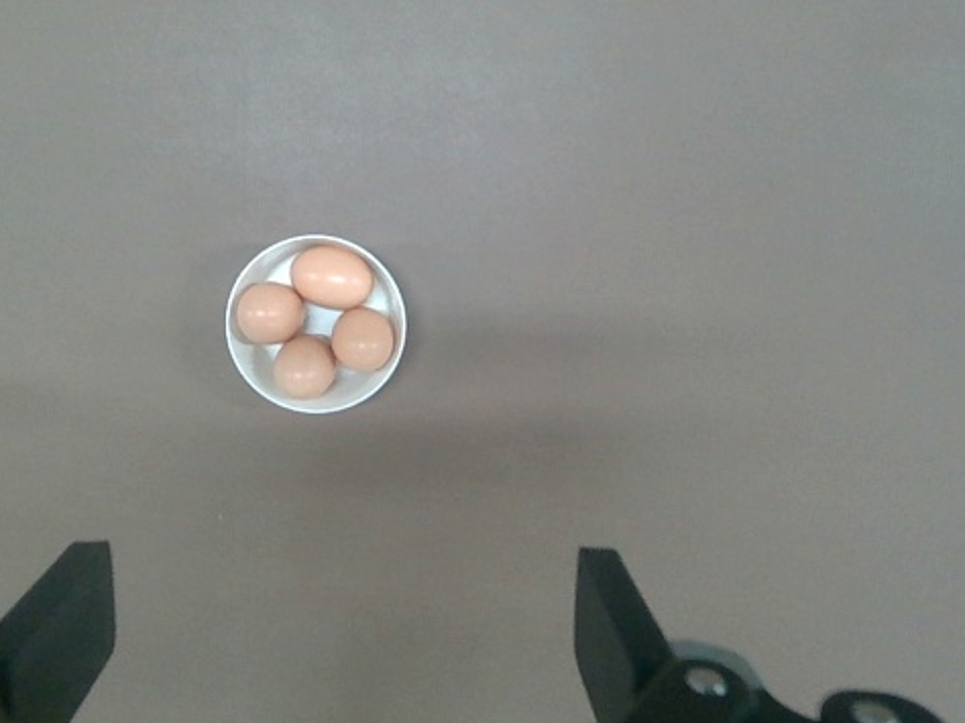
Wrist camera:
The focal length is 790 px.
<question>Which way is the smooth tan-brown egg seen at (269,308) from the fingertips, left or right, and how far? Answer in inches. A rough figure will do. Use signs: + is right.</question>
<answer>-3</answer>
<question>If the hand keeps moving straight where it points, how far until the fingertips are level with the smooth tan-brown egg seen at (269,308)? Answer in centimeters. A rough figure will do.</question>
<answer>36</answer>
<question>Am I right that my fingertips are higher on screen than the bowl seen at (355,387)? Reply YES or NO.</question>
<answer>NO</answer>
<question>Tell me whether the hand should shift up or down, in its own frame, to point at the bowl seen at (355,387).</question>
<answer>down</answer>
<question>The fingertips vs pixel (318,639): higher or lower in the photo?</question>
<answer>higher</answer>
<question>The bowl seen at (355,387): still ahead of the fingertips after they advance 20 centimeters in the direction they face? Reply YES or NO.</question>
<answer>YES</answer>
